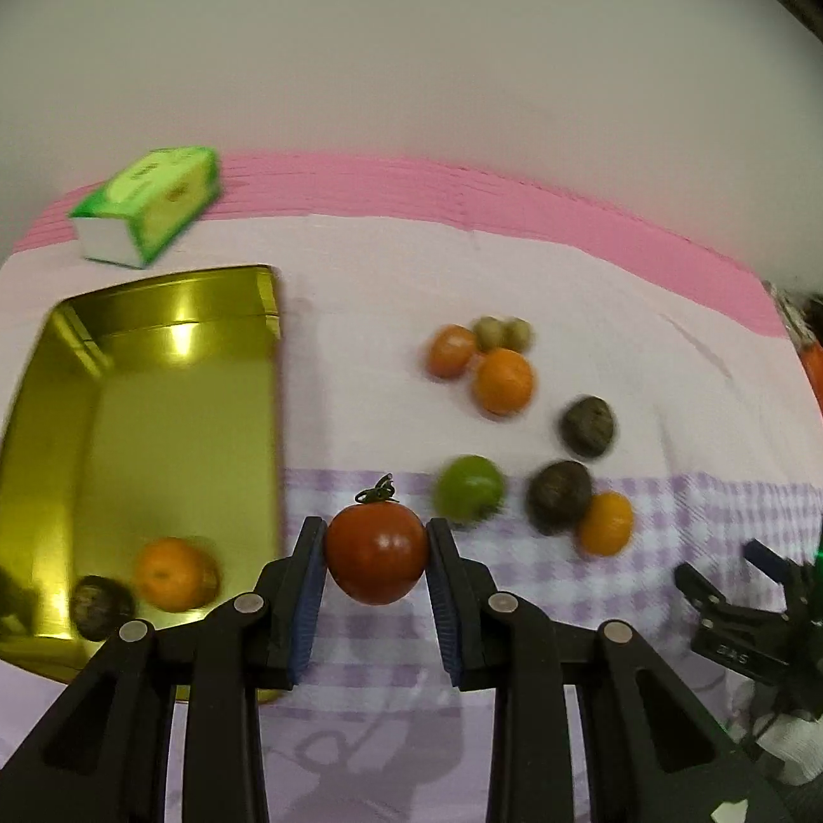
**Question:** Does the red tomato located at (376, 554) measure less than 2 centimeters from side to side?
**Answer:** no

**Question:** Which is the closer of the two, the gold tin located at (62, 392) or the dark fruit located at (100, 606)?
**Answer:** the dark fruit

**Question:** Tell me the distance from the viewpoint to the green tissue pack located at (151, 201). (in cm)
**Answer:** approx. 25.1 centimeters

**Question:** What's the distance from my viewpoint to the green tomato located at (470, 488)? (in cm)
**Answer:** approx. 19.0 centimeters

